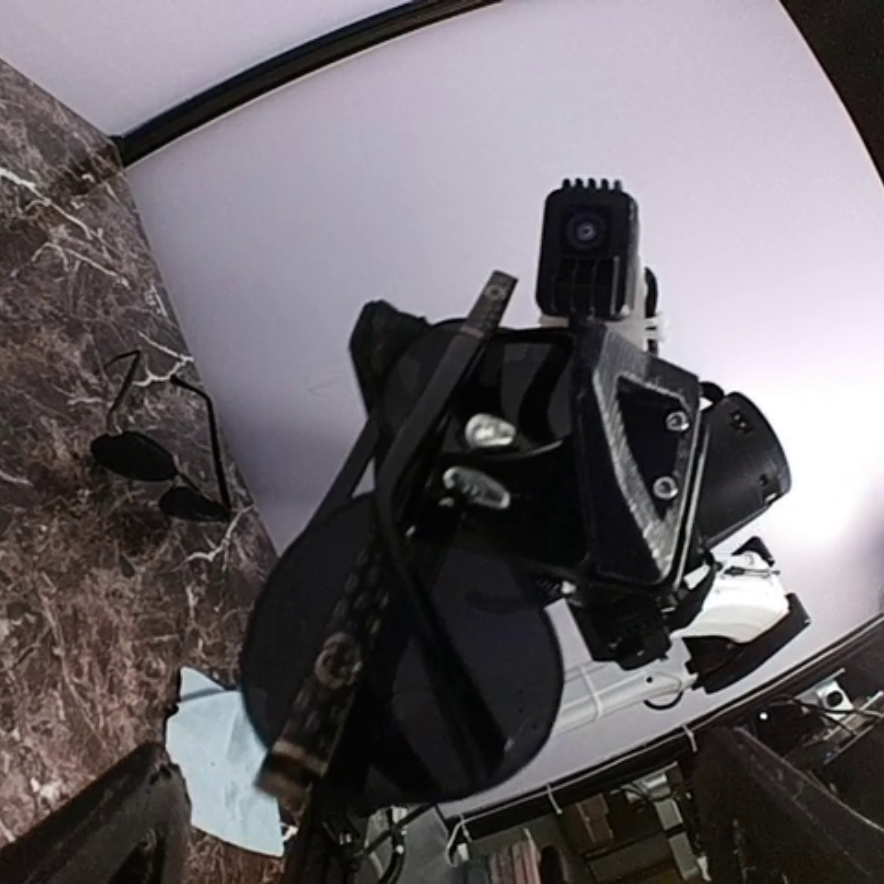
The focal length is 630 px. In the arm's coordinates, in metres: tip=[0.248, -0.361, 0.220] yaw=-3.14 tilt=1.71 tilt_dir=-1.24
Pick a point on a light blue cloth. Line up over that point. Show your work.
Light blue cloth: at (214, 744)
Where the gripper would land: (445, 779)
Gap right in the picture ≈ 0.083 m, after correcting for the viewing angle (in raw pixels, the point is left of the landing spot)
Gap up in the picture ≈ 0.270 m
Picture right, in the arm's axes = (cos(yaw), sin(yaw)) = (cos(-3.14), sin(-3.14)) = (-1.000, -0.002)
Picture up, in the arm's axes = (-sin(yaw), cos(yaw)) = (0.002, -1.000)
Move = gap right · picture right + gap up · picture up = 0.083 · (-1.000, -0.002) + 0.270 · (0.002, -1.000) = (-0.082, -0.270) m
Target = tip + move = (0.248, -0.361) + (-0.082, -0.270) = (0.166, -0.631) m
Length of the move = √((-0.082)² + (-0.270)²) = 0.282 m
Lined up already (within 0.02 m)? 0.282 ≥ 0.02, so no
